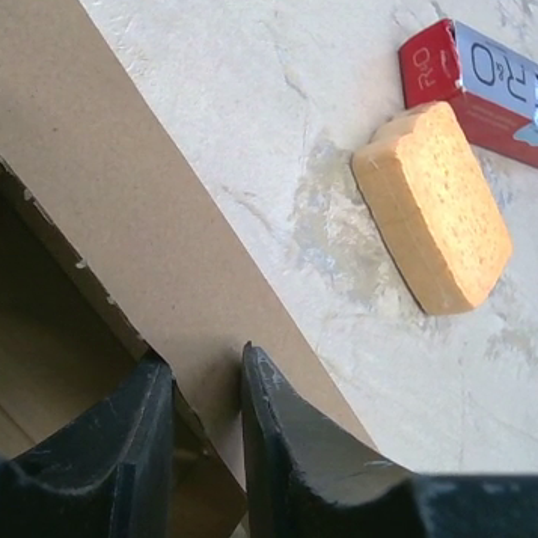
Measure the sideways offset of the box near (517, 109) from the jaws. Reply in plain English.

It comes to 19.5 centimeters right.

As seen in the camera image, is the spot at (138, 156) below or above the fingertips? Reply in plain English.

In the camera image, the spot at (138, 156) is above the fingertips.

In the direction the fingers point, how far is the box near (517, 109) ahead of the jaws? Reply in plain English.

That'd be 24.5 centimeters.

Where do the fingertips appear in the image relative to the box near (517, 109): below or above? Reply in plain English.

The fingertips appear below the box near (517, 109) in the image.

